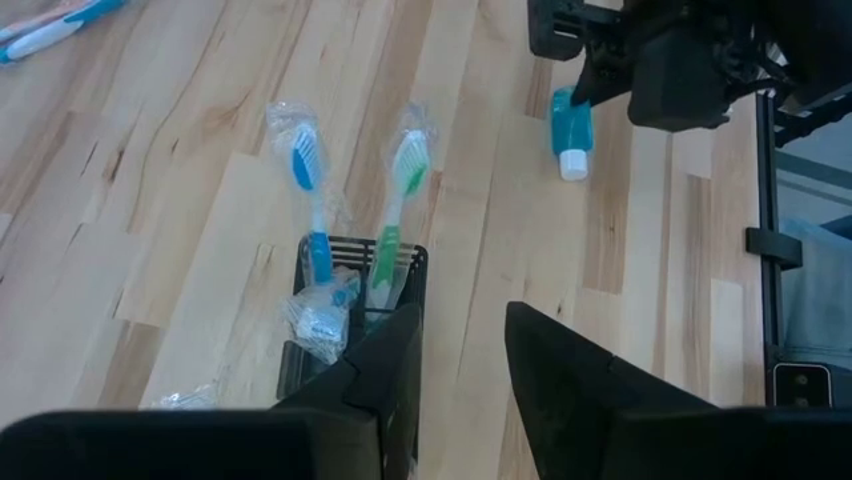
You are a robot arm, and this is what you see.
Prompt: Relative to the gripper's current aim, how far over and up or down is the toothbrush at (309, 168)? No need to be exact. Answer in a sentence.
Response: Go 0.06 m to the left and 0.02 m up.

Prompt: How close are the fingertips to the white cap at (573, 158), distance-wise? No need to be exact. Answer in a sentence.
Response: It measures 0.30 m.

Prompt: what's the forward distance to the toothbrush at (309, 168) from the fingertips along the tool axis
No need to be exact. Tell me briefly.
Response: 0.09 m along the approach axis.

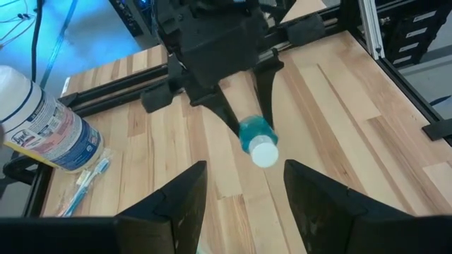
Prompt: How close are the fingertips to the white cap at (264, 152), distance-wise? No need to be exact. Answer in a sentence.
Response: It measures 0.08 m.

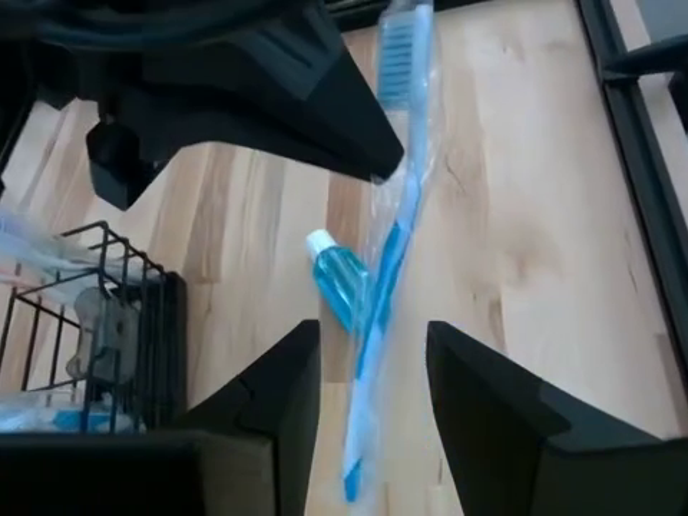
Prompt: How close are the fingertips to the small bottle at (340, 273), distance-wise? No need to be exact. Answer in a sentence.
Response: It measures 0.24 m.

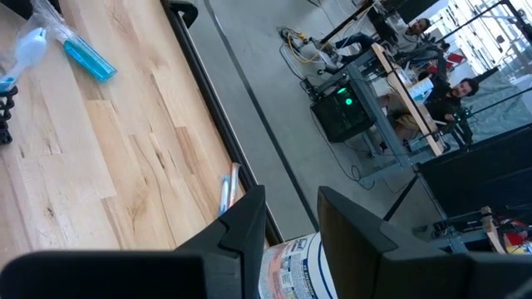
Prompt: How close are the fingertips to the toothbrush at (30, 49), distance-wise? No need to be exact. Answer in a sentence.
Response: It measures 0.22 m.

